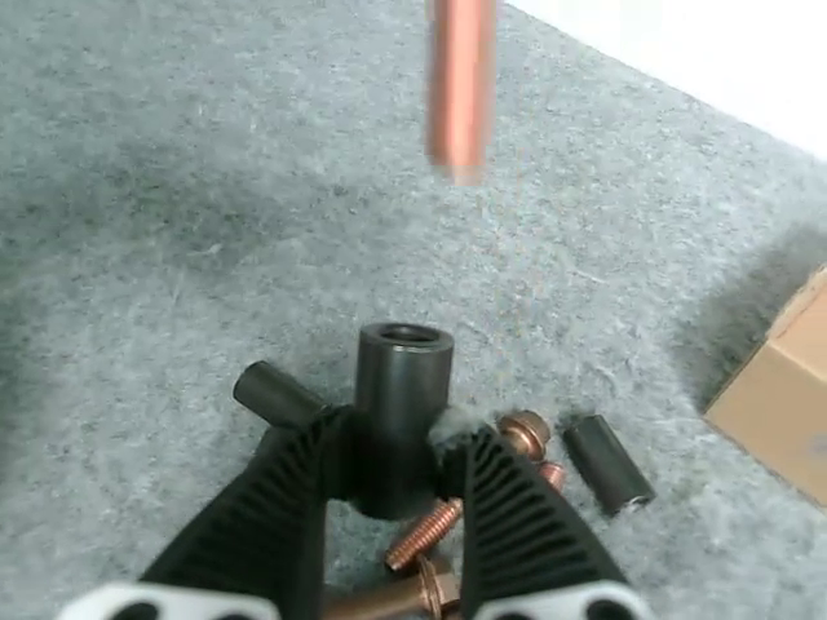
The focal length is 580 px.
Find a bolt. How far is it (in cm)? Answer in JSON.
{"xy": [460, 85], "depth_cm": 8.8}
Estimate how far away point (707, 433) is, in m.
0.237
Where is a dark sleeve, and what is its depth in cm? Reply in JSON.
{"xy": [405, 376], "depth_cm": 10.8}
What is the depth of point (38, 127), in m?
0.330
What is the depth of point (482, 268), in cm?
29.0
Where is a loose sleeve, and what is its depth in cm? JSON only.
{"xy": [609, 463], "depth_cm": 20.8}
